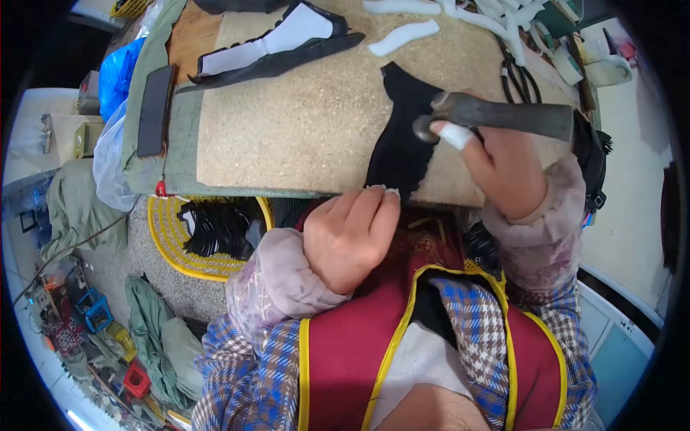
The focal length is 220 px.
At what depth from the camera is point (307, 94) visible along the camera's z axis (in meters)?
0.241

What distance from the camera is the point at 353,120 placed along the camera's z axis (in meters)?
0.251

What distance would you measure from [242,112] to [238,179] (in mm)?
89

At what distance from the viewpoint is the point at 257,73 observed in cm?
20.9

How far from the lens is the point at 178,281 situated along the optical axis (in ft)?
3.589

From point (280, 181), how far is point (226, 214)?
0.711 meters

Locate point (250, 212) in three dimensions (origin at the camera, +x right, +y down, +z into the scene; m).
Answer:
(-0.350, -0.015, 0.808)

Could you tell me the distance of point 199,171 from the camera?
0.261 m

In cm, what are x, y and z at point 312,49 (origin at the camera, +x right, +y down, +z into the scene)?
(-3.4, -19.8, 20.5)

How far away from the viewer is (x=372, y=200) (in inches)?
7.31

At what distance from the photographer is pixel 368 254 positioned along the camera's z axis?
0.161 m

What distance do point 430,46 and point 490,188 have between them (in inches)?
9.37

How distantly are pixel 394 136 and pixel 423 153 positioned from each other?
4.1 centimetres

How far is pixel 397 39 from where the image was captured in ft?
0.710

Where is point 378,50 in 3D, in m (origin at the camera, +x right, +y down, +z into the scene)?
(0.049, -0.216, 0.223)

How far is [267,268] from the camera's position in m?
0.185

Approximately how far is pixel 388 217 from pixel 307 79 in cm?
20.0
